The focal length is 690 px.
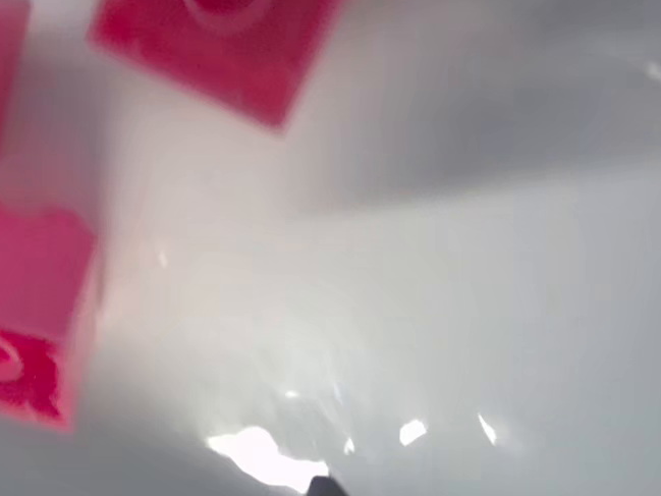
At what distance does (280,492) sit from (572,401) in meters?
0.05

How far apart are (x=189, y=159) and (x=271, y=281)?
2.6 cm

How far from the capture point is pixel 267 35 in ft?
0.31

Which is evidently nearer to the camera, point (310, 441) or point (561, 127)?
point (561, 127)

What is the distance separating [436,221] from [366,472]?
49 millimetres

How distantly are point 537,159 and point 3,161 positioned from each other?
91 millimetres

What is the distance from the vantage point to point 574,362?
14.1 centimetres

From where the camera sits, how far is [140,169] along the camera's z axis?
0.398 feet

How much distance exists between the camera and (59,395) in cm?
10.9

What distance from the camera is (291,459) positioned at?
5.73 inches

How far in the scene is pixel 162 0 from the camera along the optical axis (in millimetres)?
91

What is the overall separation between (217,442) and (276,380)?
0.02 meters

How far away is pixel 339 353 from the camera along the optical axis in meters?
0.14

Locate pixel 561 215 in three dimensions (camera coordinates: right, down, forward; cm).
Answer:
(3.4, -0.6, 13.0)

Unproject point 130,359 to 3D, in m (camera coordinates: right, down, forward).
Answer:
(-0.039, 0.021, 0.135)

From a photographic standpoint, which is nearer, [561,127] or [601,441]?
[561,127]

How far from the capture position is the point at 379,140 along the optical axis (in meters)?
0.12

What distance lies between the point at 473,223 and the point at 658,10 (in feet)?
0.13

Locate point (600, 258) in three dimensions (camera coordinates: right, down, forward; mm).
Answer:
(40, 0, 134)

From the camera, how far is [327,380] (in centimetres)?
14.0

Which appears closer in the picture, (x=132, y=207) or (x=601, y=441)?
(x=132, y=207)
